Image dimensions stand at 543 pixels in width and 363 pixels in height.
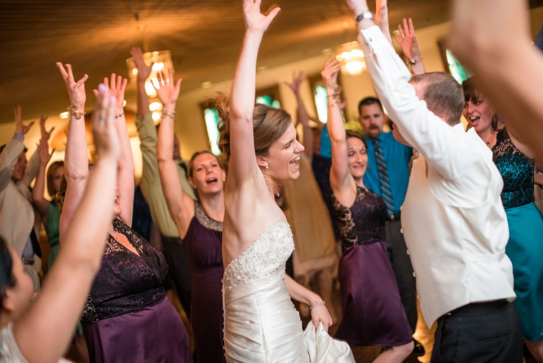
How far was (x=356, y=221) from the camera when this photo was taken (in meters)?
3.03

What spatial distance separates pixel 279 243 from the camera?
1.75 m

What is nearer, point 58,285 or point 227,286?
point 58,285

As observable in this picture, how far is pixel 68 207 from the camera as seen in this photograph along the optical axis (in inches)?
80.3

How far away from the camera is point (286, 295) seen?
5.84 feet

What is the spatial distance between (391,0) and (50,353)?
6.38 m

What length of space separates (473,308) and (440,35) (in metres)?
8.31

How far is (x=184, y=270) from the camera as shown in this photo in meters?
3.95

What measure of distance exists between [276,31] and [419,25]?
3.28 m

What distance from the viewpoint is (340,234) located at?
3121 millimetres

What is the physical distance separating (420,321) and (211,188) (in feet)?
7.56

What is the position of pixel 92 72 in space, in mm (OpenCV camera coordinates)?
(-2295, -1393, 6633)

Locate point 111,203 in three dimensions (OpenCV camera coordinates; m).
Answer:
(-0.31, 0.04, 1.02)

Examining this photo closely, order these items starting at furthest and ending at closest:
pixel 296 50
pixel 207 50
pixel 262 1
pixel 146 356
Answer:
pixel 296 50 → pixel 207 50 → pixel 262 1 → pixel 146 356

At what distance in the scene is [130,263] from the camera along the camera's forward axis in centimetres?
219

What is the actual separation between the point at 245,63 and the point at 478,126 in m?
1.69

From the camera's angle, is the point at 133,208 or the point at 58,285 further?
the point at 133,208

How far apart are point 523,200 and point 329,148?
2.68 m

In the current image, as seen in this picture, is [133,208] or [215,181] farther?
[133,208]

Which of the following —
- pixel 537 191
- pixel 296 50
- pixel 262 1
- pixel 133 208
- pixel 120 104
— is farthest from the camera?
pixel 296 50

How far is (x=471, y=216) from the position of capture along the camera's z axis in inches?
64.7

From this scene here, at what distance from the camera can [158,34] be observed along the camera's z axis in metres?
5.71

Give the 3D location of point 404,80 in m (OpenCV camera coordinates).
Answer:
(0.38, -0.29, 1.50)
